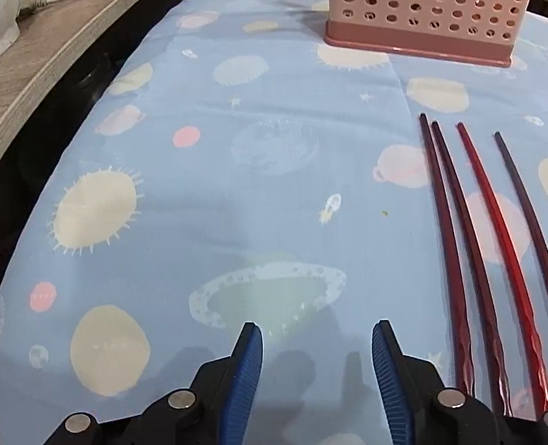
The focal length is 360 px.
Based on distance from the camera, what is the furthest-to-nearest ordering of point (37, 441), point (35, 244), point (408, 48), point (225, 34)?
point (225, 34), point (408, 48), point (35, 244), point (37, 441)

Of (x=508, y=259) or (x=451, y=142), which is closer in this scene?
(x=508, y=259)

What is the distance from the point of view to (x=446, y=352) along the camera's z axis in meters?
0.142

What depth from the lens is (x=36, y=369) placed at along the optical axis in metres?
0.152

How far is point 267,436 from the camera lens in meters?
0.132

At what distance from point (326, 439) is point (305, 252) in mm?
90

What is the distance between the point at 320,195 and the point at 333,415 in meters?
0.115

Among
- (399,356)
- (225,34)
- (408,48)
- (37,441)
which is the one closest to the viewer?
(399,356)

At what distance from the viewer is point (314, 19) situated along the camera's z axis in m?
0.328

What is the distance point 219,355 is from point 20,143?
516 mm

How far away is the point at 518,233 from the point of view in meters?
0.171

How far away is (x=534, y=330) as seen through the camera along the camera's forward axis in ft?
0.453

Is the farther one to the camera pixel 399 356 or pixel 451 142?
pixel 451 142

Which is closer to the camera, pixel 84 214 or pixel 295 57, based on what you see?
pixel 84 214

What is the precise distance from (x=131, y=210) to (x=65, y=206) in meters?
0.055

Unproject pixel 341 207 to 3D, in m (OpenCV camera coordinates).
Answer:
(0.036, -0.008, 0.192)

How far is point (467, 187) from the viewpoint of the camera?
0.630 ft

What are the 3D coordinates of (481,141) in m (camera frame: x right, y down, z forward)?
(0.140, -0.057, 0.213)

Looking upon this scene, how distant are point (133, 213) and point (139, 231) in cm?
1.5

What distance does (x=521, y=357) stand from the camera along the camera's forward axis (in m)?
0.134

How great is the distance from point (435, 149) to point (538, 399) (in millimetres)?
160

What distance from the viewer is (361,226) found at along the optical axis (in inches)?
7.25

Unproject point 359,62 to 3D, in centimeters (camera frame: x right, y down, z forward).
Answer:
(6.8, -13.3, 27.2)
